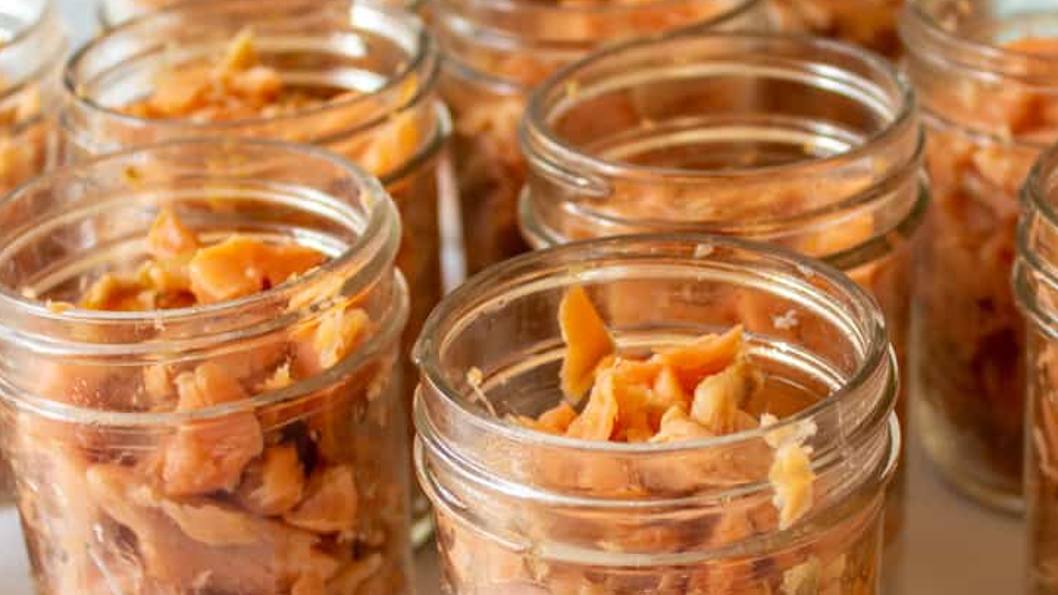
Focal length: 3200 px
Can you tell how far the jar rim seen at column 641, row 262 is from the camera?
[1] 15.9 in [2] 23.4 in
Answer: 2
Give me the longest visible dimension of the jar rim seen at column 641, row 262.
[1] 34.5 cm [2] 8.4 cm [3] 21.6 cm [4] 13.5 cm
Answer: 2
